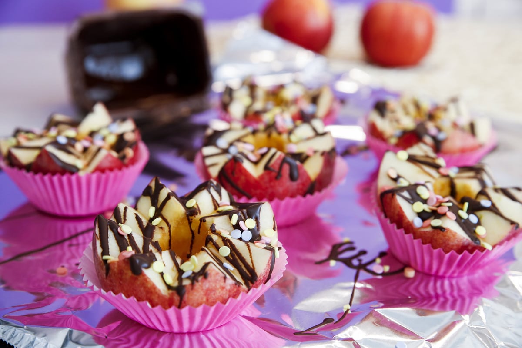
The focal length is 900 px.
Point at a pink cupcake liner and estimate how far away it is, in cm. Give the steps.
Location: (174, 313)
Endpoints: (88, 285), (274, 283)
Size in the image = √((274 - 88)² + (285 - 283)²) = 186 px
Real size ≈ 7.0 cm
Distance from the camera = focal length × real size / size in the image = 900 × 7.0 / 186 = 33.9 cm
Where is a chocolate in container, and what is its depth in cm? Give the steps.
Location: (140, 63)
Endpoints: (65, 57), (209, 69)
Size in the image = √((209 - 65)² + (69 - 57)²) = 144 px
Real size ≈ 9.0 cm
Distance from the camera = focal length × real size / size in the image = 900 × 9.0 / 144 = 56.2 cm
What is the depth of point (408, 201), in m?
0.375
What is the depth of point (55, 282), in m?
0.371
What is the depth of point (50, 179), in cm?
40.8
